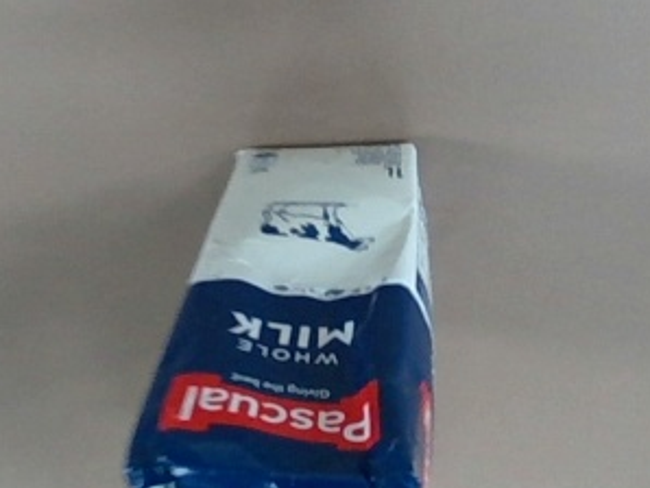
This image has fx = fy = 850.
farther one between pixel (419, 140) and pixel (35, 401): pixel (35, 401)
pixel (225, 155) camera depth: 36 centimeters
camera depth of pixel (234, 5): 33 centimeters
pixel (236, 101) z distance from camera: 35 centimeters
